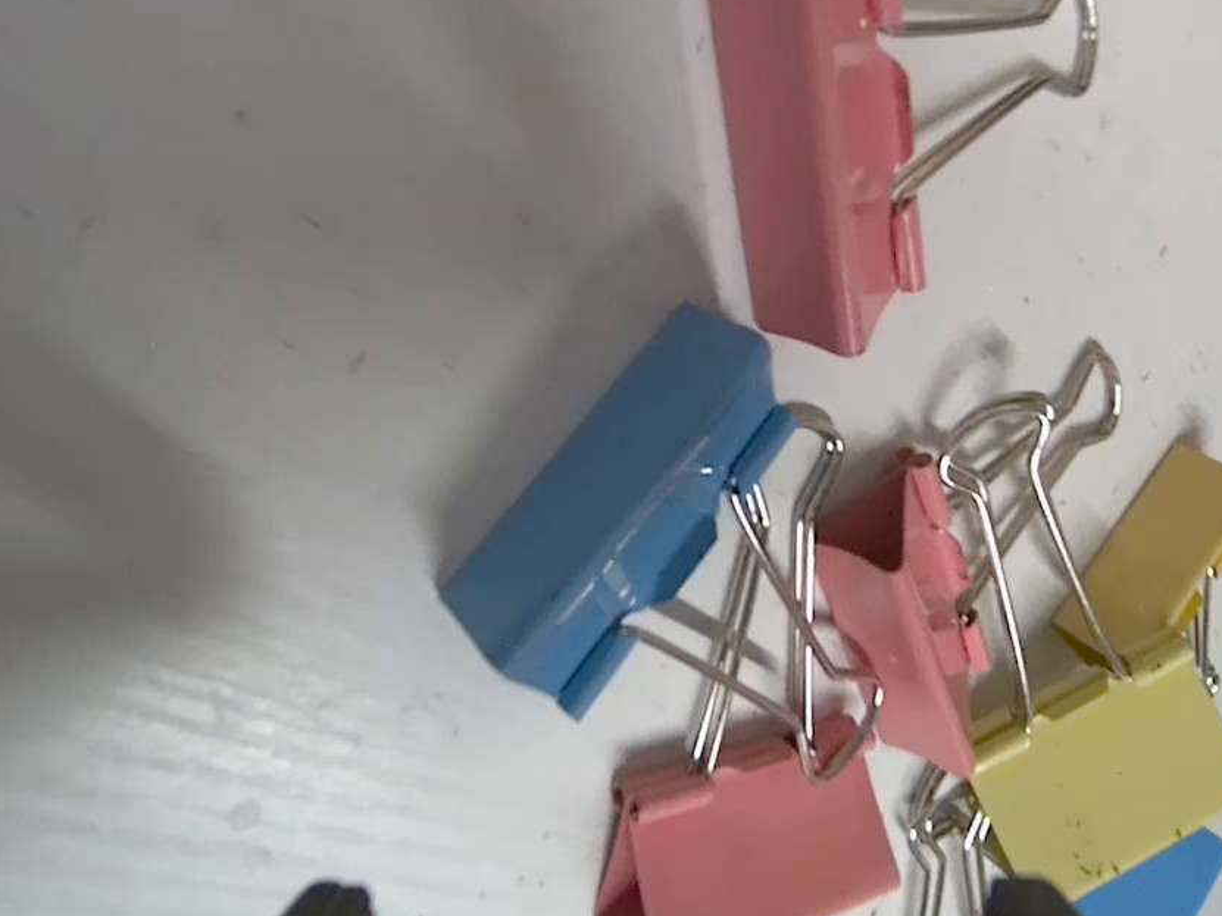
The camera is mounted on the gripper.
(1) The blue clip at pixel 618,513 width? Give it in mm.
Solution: ~25 mm
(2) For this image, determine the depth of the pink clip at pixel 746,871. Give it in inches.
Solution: ~6.3 in
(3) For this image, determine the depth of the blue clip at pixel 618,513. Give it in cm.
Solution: ~12.6 cm
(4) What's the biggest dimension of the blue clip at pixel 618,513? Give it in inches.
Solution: ~2.0 in
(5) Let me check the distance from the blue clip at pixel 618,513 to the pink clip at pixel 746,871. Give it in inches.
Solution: ~2.8 in
